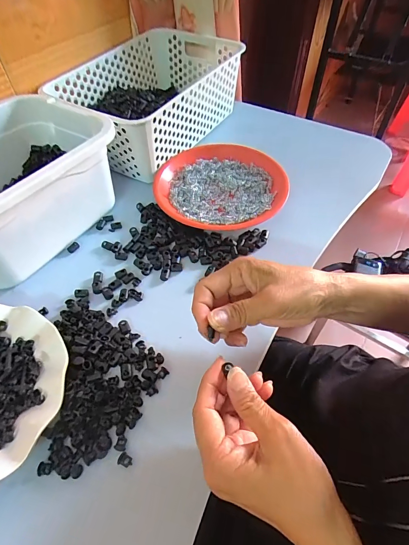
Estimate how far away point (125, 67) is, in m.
0.51
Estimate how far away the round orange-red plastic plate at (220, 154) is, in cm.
48.7
